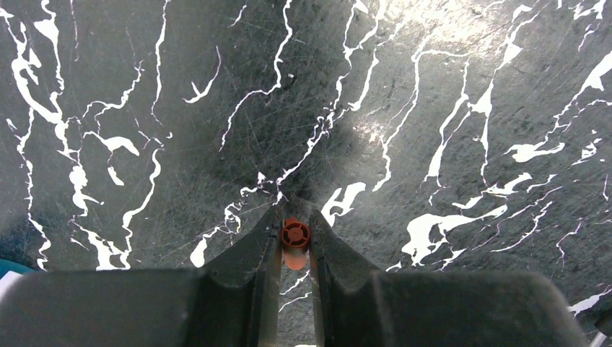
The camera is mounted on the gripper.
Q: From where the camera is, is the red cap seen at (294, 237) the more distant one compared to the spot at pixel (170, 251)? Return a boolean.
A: False
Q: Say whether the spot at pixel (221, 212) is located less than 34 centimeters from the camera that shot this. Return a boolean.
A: True
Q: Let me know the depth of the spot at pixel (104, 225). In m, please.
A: Close to 0.175 meters.
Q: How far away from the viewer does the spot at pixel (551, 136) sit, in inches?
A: I'd estimate 5.2 inches.
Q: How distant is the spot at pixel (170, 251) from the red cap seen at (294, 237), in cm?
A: ~9.4 centimeters
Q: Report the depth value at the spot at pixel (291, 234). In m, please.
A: 0.130 meters, roughly.
